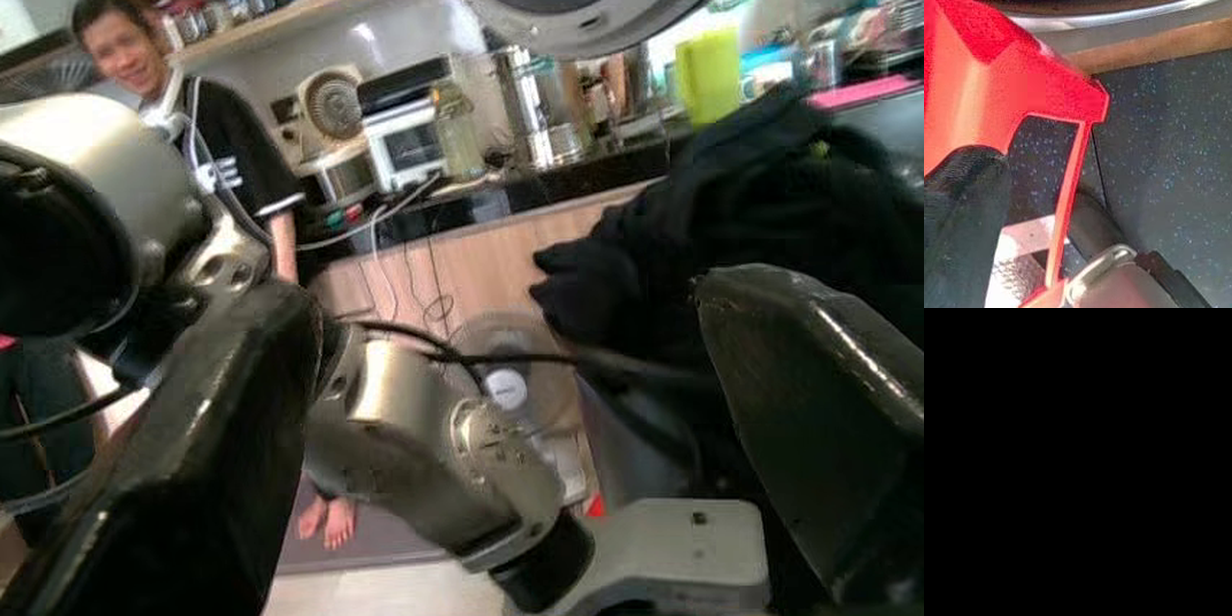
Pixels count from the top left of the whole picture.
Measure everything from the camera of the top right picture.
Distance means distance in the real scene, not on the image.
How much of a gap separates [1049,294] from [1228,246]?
0.900 feet

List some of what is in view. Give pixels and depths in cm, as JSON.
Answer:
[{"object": "red basket", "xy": [983, 83], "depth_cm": 26.0}]

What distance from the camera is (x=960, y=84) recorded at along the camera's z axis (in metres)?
0.256

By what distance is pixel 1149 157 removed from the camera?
678mm

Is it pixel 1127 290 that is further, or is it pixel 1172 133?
pixel 1172 133

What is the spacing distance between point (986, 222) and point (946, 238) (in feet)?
0.054

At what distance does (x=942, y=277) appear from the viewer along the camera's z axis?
0.068 meters

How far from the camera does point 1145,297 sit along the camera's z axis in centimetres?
29.8

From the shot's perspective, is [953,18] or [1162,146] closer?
[953,18]

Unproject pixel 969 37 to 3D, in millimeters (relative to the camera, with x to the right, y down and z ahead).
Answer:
(-60, -65, 261)

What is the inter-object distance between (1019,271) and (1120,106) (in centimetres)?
28.0

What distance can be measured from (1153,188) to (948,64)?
1.554ft

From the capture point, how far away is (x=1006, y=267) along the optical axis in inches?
27.34

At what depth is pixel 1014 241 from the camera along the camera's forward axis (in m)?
0.695

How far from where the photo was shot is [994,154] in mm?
94

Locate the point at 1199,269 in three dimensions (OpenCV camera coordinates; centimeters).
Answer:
(18.1, 17.2, 69.1)

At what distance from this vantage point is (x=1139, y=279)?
12.97 inches

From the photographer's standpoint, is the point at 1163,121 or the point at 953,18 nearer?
the point at 953,18
